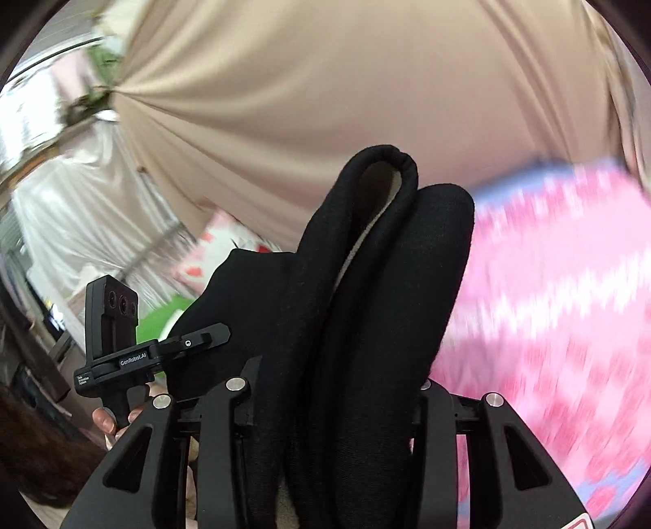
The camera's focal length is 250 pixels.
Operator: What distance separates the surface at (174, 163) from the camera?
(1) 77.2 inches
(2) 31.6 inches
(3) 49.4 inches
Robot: (2)
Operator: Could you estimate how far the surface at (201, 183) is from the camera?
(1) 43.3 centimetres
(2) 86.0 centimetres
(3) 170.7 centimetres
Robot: (2)
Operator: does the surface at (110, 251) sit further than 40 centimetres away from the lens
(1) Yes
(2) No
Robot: (1)
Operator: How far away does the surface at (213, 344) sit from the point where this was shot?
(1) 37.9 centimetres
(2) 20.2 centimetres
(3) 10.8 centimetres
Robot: (2)
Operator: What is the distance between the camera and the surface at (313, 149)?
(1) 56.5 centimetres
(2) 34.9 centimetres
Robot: (1)
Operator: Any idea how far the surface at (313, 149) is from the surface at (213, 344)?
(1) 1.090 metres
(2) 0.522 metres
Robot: (2)
